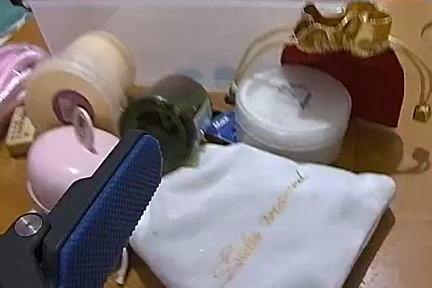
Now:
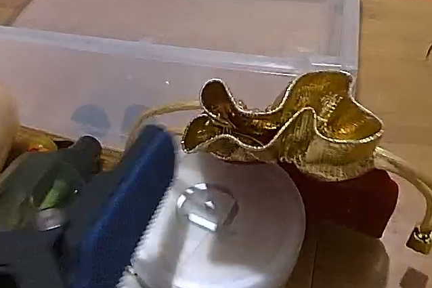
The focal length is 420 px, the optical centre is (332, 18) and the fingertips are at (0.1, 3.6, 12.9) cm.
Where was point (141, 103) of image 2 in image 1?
[227, 63]
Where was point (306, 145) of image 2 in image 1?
[355, 34]
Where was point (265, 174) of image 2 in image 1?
[326, 79]
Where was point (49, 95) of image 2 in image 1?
[153, 60]
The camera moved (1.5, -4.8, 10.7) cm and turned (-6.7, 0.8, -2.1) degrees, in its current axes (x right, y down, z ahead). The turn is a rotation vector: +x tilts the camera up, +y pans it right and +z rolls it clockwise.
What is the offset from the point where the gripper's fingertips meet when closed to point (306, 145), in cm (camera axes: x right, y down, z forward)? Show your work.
In image 1: (355, 34)
Lens distortion: small
Corrected for the turn = (355, 34) rotated by (6.7, -0.8, 2.1) degrees = (349, -14)
Shift in y = -14 - 145 = -159 px
Pixels from centre = -14 - 18 = -32 px
Depth = (focal length · move down - pixels from centre · move ahead) / shift = (420 · (-4.8) - (-32) · 10.7) / (-159) = (-2016 - (-342.4)) / (-159) = -1673.6 / (-159) = 10.5 cm
Right of the camera = (x - centre x) · depth / focal length = (306 - 332) · 10.5 / 420 = -0.7 cm
Down from the camera = (y - centre y) · depth / focal length = (145 - 18) · 10.5 / 420 = 3.2 cm
Offset = (right, down, depth) - fingertips = (-0.7, 3.2, 10.5) - (0.1, 3.6, 12.9) = (-0.8, -0.4, -2.4) cm
Between the fingers? yes
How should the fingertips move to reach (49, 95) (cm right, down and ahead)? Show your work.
In image 1: (153, 60)
Lens distortion: too large to triangulate
Estimated depth ≈ 15.4 cm
Right of the camera ≈ -12.7 cm
Down from the camera ≈ 3.5 cm
Offset = (right, down, depth) - fingertips = (-12.7, 3.5, 15.4) - (0.1, 3.6, 12.9) = (-12.8, -0.1, 2.5) cm
Between the fingers? no
